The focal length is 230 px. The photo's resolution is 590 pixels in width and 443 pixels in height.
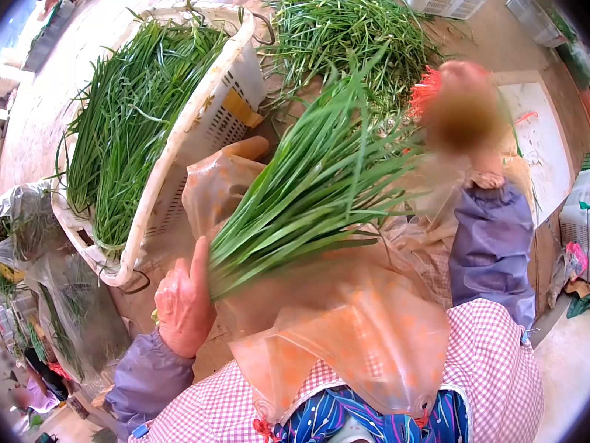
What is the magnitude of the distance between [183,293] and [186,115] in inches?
11.47

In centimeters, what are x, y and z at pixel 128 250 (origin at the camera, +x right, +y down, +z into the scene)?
(-33.4, 5.8, 36.1)

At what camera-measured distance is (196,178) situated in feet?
0.944

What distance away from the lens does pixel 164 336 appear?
0.225m

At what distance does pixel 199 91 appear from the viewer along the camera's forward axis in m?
0.321

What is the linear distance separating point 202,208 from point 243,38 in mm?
325

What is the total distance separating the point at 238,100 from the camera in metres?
0.490

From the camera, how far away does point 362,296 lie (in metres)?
0.220

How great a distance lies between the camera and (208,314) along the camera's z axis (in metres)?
0.255

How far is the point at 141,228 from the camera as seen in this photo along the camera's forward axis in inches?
14.16

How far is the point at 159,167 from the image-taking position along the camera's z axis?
1.114 feet

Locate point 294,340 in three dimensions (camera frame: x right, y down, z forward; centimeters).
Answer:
(0.0, 9.5, 16.4)

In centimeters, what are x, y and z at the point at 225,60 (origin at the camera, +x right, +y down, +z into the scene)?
(-12.2, -28.9, 31.6)

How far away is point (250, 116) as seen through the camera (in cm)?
60.6

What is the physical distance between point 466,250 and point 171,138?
19.31 inches

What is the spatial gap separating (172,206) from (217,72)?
313mm
